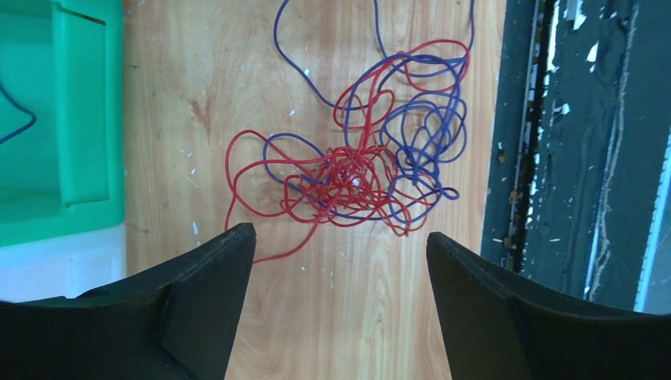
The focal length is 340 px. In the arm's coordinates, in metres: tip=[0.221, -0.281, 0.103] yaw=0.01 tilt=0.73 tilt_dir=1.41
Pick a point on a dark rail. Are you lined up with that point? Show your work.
Dark rail: at (569, 158)
Spot straight below the gripper: (323, 200)
Error right in the picture ~ 0.195 m
Error up in the picture ~ 0.030 m
Picture right, in the arm's axes = (cos(yaw), sin(yaw)) = (cos(0.01), sin(0.01)) = (1.000, 0.010)
Picture up, in the arm's axes = (-sin(yaw), cos(yaw)) = (-0.010, 1.000)
Move = error right * picture right + error up * picture up = 0.195 * (1.000, 0.010) + 0.030 * (-0.010, 1.000) = (0.195, 0.032) m
New position = tip + move = (0.221, -0.281) + (0.195, 0.032) = (0.416, -0.249) m
Length of the move = sqrt(0.195**2 + 0.032**2) = 0.198 m
Lined up (within 0.02 m)? 0.198 >= 0.02, so no
